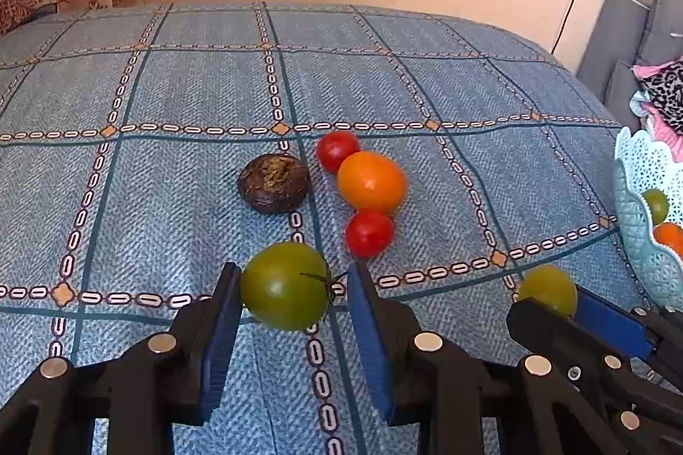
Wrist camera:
Input: Checking: how far is the dark brown fruit at (273, 183) from my camera right now? Report lengths in metres. No need to be exact. Reply in plain English.
Output: The dark brown fruit at (273, 183) lies at roughly 0.21m from the camera.
Input: From the blue checked cloth at (178, 93), how far is the dark brown fruit at (273, 183)? Report lengths in metres. No need to be exact. Reply in plain English.
Output: Going straight from the blue checked cloth at (178, 93) to the dark brown fruit at (273, 183) covers 0.13m.
Input: Where along the depth axis is the blue checked cloth at (178, 93), counting from the camera? Report lengths in metres. No need to be exact. Reply in plain English.
Output: Measured from the camera, the blue checked cloth at (178, 93) is 0.28m away.
Input: Compared to 0.06m, is the green tomato at (285, 285) wider? True or false?
Output: false
Input: check: width of the dark brown fruit at (273, 183) < 0.02m? True or false?
Output: false
Input: What's the distance to the green tomato at (285, 285) from the camera position? Report lengths in metres. No need to be exact. Reply in plain English.
Output: The green tomato at (285, 285) is at a depth of 0.11m.
